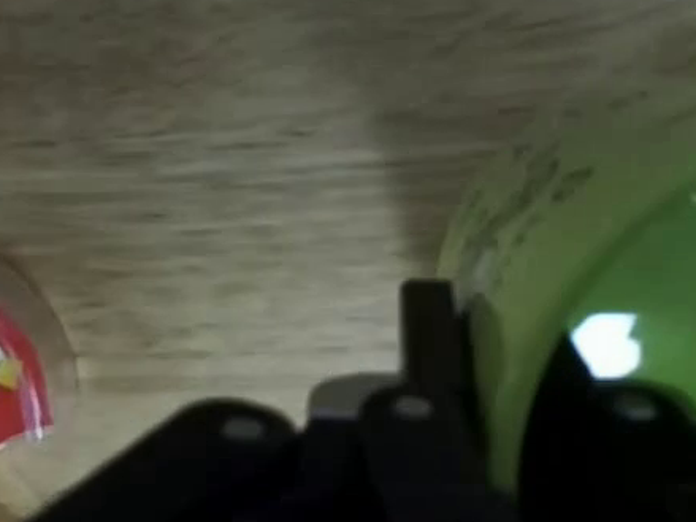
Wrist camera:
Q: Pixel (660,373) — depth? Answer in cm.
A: roughly 21.6 centimeters
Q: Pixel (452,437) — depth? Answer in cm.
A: roughly 12.1 centimeters
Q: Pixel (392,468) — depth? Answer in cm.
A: roughly 11.3 centimeters
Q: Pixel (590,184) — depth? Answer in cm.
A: roughly 14.3 centimeters
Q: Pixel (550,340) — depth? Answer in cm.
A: roughly 13.3 centimeters
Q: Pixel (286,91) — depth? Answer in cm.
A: roughly 24.7 centimeters
